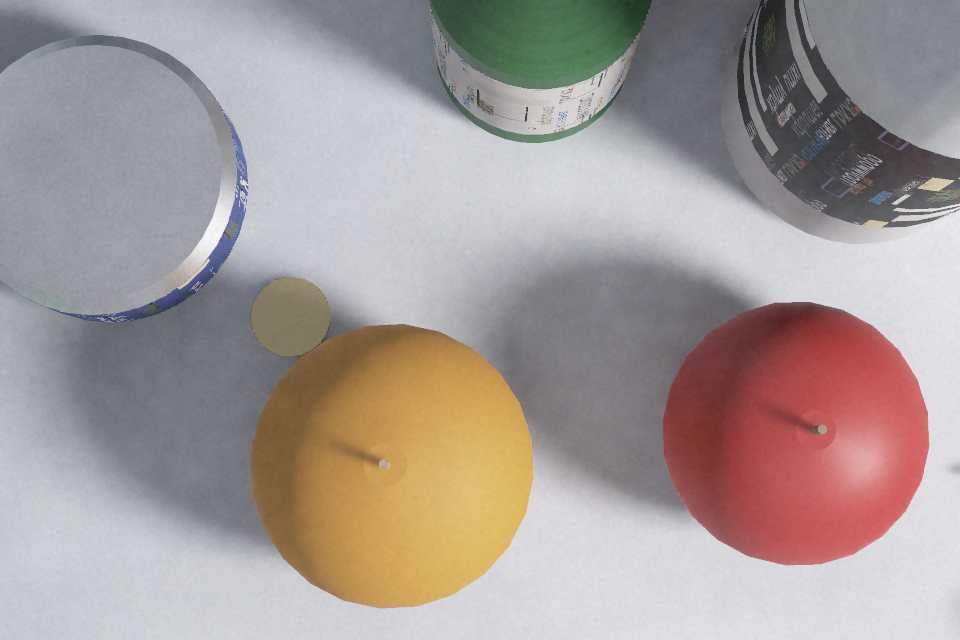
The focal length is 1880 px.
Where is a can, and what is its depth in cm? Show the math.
Pixel: (114, 179)
Endpoints: (123, 320), (124, 37)
Span in pixels = √((124 − 123)² + (320 − 37)²) = 283 px
Physical span ≈ 8.5 cm
Depth = focal length × physical span ÷ span in pixels = 1880 × 8.5 ÷ 283 = 56.5 cm
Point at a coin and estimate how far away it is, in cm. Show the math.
Pixel: (290, 316)
Endpoints: (257, 338), (323, 294)
Span in pixels = √((323 − 257)² + (338 − 294)²) = 79 px
Physical span ≈ 2.5 cm
Depth = focal length × physical span ÷ span in pixels = 1880 × 2.5 ÷ 79 = 59.5 cm
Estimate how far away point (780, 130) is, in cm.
51.5
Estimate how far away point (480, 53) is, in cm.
49.8
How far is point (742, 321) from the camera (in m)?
0.54
